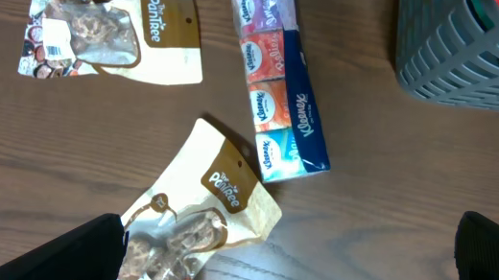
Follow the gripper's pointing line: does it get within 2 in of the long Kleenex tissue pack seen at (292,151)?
No.

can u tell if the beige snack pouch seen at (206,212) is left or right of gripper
Left.

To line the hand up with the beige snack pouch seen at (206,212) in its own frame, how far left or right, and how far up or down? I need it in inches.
Left by 2.8 in and down by 6.6 in.

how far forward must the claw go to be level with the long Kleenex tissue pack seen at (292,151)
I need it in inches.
Approx. 8.1 in.

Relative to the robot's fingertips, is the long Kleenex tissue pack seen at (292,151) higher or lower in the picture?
Higher.

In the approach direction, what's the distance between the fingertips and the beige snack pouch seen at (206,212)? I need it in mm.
Approx. 194 mm.

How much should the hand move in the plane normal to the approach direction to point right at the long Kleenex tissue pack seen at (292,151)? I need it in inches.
Right by 0.8 in and down by 3.8 in.

